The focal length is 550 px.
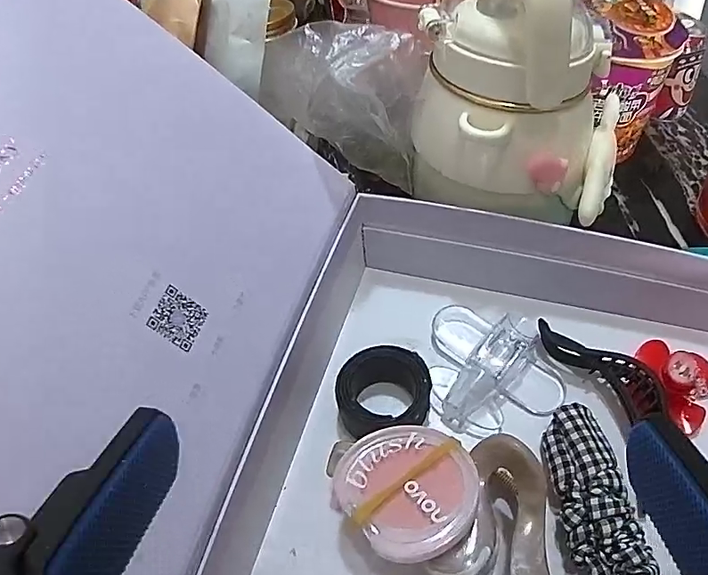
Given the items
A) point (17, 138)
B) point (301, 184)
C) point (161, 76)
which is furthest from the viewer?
point (301, 184)

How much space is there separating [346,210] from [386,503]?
0.14 metres

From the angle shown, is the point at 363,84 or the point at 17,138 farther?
the point at 363,84

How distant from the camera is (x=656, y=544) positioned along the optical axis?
7.80 inches

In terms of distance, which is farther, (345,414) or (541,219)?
(541,219)

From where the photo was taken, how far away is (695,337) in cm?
25.7

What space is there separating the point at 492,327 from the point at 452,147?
90 millimetres

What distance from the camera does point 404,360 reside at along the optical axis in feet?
0.79

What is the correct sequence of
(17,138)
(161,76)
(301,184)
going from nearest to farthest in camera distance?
(17,138)
(161,76)
(301,184)

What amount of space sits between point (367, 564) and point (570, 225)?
18.5cm

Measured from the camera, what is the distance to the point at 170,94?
21.3 cm

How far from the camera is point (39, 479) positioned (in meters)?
0.14

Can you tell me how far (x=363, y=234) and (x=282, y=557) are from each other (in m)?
0.16

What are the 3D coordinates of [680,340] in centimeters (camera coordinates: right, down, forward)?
(17.6, 3.1, 25.7)

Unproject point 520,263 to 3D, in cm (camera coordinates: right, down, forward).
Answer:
(8.3, -1.2, 26.4)

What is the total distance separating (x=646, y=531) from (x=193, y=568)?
0.19 metres

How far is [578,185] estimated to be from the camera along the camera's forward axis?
0.25 meters

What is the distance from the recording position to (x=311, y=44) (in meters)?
0.24

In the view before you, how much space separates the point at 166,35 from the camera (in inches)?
8.64

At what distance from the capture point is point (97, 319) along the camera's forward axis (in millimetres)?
171

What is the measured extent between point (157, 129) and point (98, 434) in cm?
12.0

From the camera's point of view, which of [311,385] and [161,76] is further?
[311,385]

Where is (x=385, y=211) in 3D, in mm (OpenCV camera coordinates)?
(15, -37, 267)
